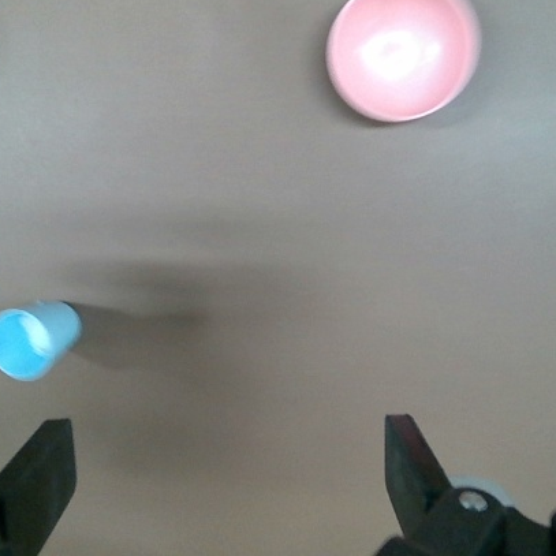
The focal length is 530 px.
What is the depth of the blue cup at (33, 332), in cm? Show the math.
Actual size: about 7.9 cm
Edges: (28, 306), (43, 375)
Size in pixels = sqrt((43 - 28)^2 + (375 - 306)^2) = 71 px
Distance from the camera = focal length * actual size / size in pixels = 530 * 7.9 / 71 = 59.0 cm
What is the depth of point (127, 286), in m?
0.63
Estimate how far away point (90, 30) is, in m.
0.60
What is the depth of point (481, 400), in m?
0.58
